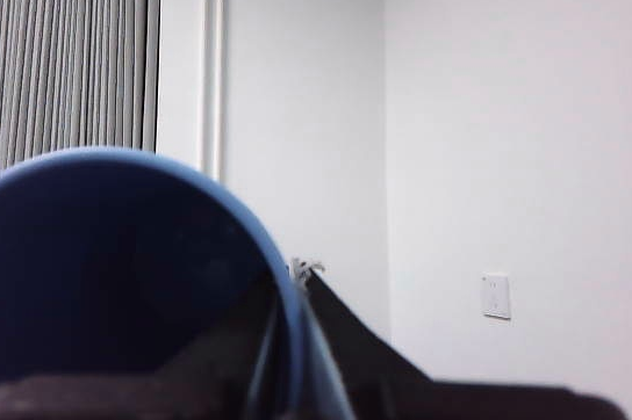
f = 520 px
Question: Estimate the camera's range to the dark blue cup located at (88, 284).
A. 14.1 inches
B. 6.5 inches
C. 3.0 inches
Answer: B.

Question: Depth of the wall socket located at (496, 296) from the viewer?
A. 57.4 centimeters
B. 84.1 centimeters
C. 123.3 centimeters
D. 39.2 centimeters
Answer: C.

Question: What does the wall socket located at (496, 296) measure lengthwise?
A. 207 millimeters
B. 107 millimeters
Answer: B.

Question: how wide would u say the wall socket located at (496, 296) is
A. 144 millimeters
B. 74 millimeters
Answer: B.

